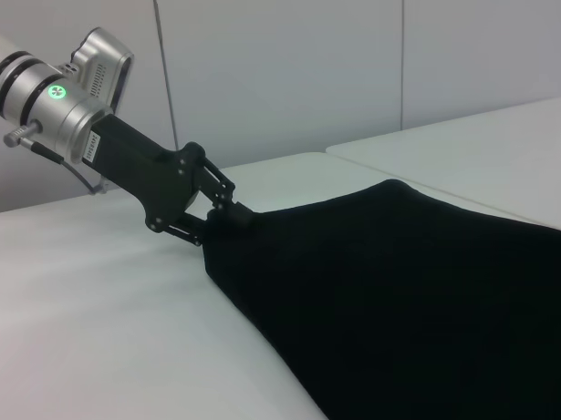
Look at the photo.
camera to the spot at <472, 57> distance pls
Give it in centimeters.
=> About 97.7cm from the camera.
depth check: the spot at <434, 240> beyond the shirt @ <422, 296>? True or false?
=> true
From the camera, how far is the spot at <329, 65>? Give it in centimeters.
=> Approximately 87.8cm.
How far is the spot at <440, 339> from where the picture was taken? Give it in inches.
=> That's 13.7in.
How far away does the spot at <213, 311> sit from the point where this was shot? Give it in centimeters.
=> Around 41.0cm.
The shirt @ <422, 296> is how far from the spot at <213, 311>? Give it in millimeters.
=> Roughly 153mm.
